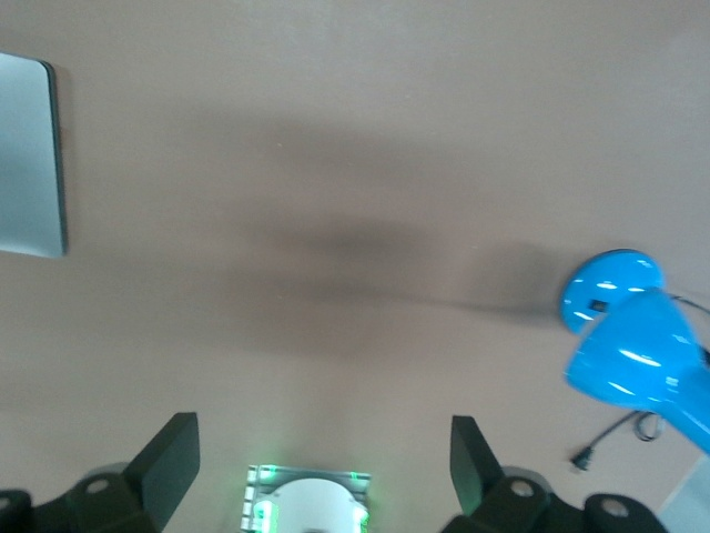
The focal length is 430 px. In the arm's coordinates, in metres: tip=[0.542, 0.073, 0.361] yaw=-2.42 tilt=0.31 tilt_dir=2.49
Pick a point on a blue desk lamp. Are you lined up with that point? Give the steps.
Blue desk lamp: at (627, 333)
Where the gripper would land: (324, 191)
Error right in the picture ≈ 0.231 m
Error up in the picture ≈ -0.063 m
Picture right, in the arm's axes = (cos(yaw), sin(yaw)) = (cos(-2.42), sin(-2.42)) = (-0.751, -0.661)
Picture up, in the arm's axes = (-sin(yaw), cos(yaw)) = (0.661, -0.751)
Move = error right · picture right + error up · picture up = 0.231 · (-0.751, -0.661) + (-0.063) · (0.661, -0.751) = (-0.215, -0.105) m
Target = tip + move = (0.542, 0.073) + (-0.215, -0.105) = (0.327, -0.032) m
Length of the move = √((-0.215)² + (-0.105)²) = 0.239 m
Lined up (within 0.02 m)? 0.239 ≥ 0.02, so no
